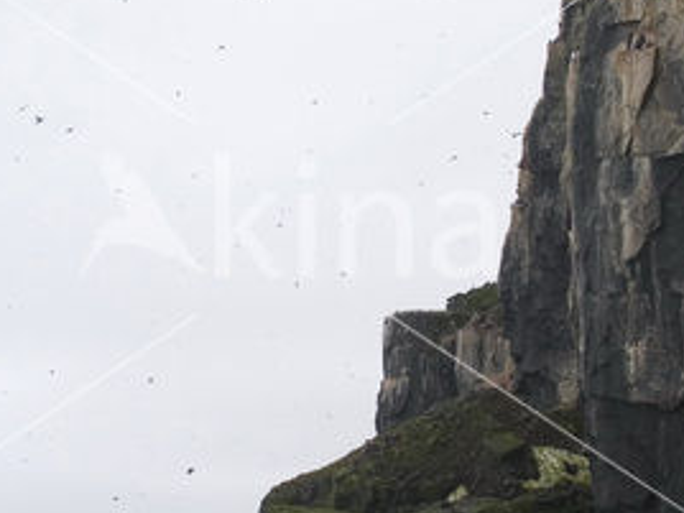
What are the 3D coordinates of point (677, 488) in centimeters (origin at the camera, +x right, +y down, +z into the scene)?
(948, 656, 5464)

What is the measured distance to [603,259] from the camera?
57.4m

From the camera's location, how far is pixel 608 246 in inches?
2245

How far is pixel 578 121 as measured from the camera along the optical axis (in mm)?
58820

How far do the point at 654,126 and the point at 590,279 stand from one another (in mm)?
5675

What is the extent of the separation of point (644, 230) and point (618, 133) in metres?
3.02

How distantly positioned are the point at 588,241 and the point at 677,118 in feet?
19.0

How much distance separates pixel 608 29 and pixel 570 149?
14.7 ft

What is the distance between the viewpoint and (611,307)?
5695cm

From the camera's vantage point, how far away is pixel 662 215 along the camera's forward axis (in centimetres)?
5486

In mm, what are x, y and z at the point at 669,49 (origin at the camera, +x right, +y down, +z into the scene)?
(9312, -5875, 54681)

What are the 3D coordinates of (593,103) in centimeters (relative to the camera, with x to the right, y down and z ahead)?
(755, -461, 5785)

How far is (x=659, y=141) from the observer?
54693 mm

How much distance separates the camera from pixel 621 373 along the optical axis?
56206 millimetres

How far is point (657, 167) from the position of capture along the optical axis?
54.9 meters

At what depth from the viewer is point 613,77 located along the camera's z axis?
5628 cm
